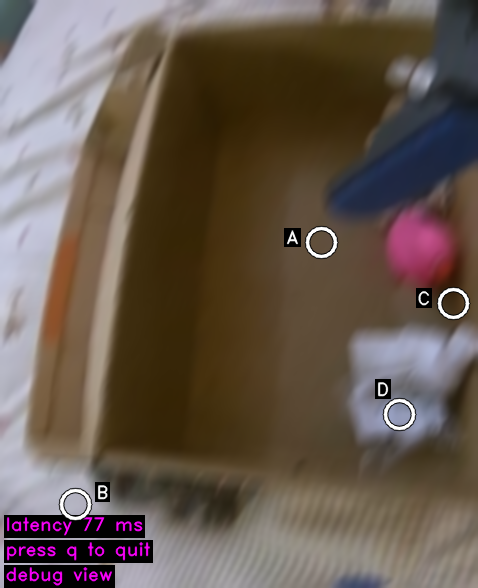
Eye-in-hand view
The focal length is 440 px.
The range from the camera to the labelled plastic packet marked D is 242 mm.
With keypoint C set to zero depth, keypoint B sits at 153 mm.
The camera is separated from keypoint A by 307 mm.
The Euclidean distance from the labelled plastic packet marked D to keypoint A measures 128 mm.
